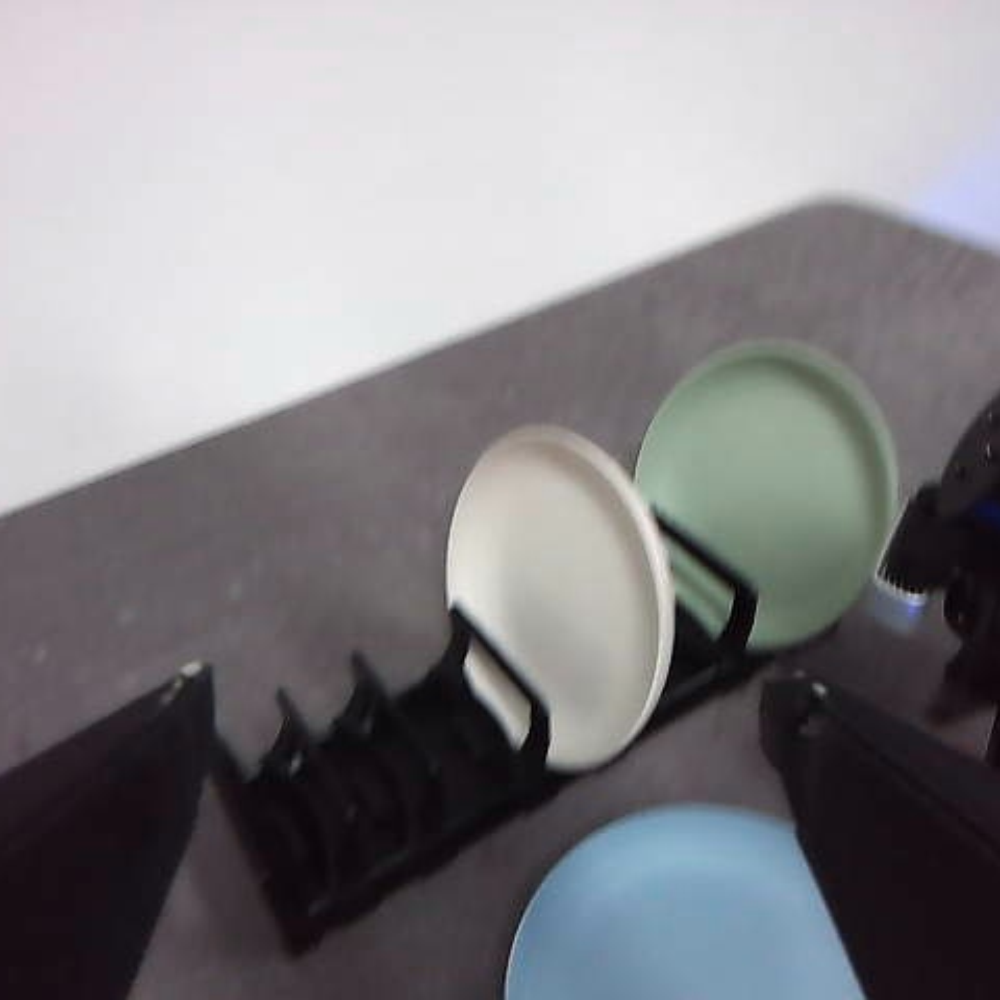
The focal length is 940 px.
Distance the end effector must still advance to draw level with the blue plate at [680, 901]?
[1] 6.7in [2] 11.3in

2

Identify whether the end effector should move up or down in the wrist image to point at the blue plate.
[1] up [2] down

2

Does the blue plate appear on the left or right relative to the tool tip?
[1] left [2] right

2

